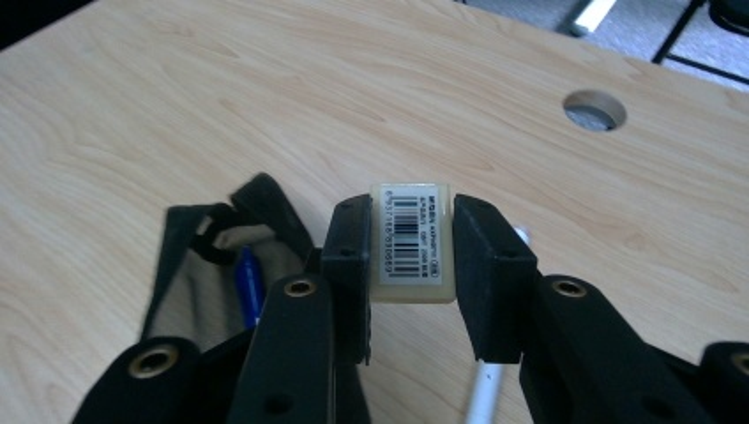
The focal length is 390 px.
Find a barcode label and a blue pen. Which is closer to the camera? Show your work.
Barcode label: at (410, 239), depth ≈ 10.4 cm
Blue pen: at (249, 285), depth ≈ 24.0 cm
Comparison: 10.4 < 24.0
Closer to the camera: barcode label
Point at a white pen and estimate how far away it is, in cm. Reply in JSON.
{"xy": [484, 393], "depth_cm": 19.8}
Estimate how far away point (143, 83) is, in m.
0.371
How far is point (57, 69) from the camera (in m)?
0.392
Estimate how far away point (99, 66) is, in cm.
39.1
